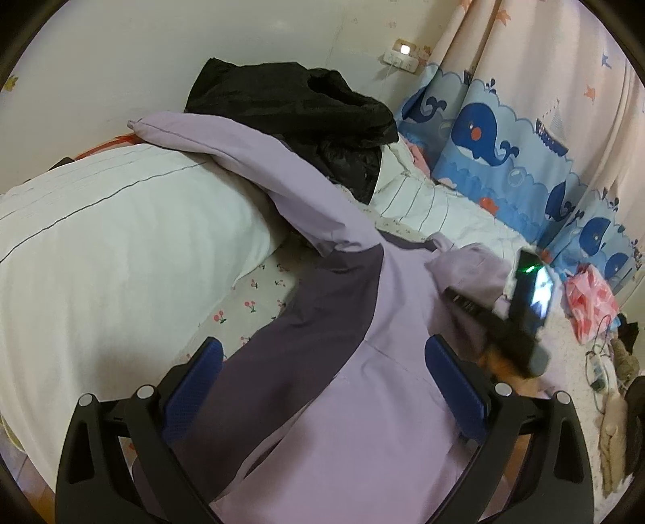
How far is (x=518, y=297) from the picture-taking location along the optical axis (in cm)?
19.3

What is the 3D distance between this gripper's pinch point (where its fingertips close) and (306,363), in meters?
0.11

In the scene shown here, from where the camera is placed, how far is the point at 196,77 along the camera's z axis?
0.41 meters

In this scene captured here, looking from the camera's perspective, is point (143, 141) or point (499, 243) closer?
point (143, 141)

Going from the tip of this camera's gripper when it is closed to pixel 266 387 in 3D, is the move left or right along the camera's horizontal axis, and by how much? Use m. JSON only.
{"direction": "left", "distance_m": 0.048}

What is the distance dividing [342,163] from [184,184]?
39.2 cm

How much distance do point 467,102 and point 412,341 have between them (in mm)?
906

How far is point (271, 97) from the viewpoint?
0.42m

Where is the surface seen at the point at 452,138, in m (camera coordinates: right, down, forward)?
(0.479, -0.489, 0.732)

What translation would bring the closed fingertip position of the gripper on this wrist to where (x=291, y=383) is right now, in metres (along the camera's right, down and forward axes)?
(-0.027, 0.065, 0.072)

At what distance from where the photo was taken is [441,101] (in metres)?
0.71

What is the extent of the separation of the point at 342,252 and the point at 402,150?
0.66 meters

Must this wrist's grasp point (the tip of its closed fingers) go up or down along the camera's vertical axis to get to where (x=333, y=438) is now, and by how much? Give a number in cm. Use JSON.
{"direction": "down", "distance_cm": 10.6}

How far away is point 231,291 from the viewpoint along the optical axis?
26.1 centimetres

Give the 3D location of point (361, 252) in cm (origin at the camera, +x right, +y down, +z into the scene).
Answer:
(4.2, -1.9, 26.3)

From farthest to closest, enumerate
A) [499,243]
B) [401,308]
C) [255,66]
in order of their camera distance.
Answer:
1. [499,243]
2. [255,66]
3. [401,308]

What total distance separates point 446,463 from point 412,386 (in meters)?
0.10

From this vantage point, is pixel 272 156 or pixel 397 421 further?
pixel 272 156

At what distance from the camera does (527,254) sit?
0.656 ft

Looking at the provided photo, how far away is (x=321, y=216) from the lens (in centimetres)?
25.6

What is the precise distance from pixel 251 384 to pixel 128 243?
167 millimetres

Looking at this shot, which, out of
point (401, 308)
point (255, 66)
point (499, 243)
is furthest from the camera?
point (499, 243)

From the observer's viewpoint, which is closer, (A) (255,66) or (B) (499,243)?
(A) (255,66)

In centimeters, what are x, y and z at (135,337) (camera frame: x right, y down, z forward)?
(-15.5, 5.6, 15.7)

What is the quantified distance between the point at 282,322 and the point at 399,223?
436 mm

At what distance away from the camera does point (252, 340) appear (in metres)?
0.24

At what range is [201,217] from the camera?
0.784 feet
